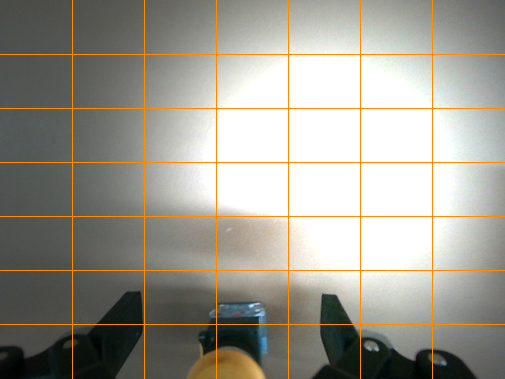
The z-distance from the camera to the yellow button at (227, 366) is fifteen centimetres.
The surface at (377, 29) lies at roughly twenty-two centimetres from the camera.
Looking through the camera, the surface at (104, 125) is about twenty-three centimetres away.
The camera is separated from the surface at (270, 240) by twenty-two centimetres.
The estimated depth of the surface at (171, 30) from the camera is twenty-two centimetres.
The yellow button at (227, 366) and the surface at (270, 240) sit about nine centimetres from each other.
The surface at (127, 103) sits twenty-three centimetres from the camera.
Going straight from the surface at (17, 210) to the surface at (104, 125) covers nine centimetres.
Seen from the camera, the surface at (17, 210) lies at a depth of twenty-three centimetres.
